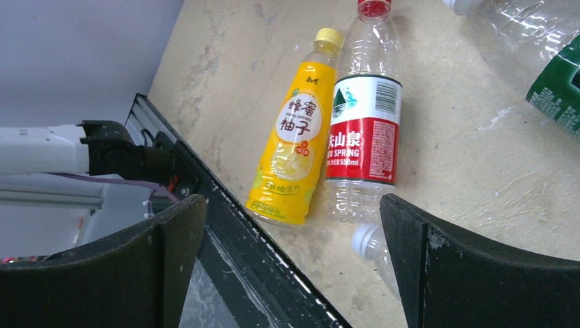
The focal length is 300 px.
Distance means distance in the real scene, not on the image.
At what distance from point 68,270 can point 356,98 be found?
228mm

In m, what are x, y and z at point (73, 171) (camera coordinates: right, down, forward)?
(-0.315, 0.004, 0.414)

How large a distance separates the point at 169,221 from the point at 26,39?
2.268ft

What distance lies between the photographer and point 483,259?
0.069 meters

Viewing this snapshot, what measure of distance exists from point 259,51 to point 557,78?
1.205ft

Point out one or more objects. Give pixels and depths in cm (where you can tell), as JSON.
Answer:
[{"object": "ribbed clear red-cap bottle", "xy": [362, 123]}, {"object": "yellow bottle", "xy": [290, 137], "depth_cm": 29.4}]

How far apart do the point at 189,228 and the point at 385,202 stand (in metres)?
0.090

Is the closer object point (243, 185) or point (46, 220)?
point (243, 185)

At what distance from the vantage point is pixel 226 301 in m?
0.399

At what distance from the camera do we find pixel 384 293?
273 mm

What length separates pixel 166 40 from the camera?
692 millimetres

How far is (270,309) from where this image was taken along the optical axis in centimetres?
35.0

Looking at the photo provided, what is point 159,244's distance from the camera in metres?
0.099

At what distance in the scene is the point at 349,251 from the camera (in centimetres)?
30.2

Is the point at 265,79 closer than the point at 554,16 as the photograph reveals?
No

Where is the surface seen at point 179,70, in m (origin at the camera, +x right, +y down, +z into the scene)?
(-0.241, -0.204, 0.610)

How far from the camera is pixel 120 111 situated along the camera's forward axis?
28.54 inches

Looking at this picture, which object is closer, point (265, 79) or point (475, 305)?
point (475, 305)
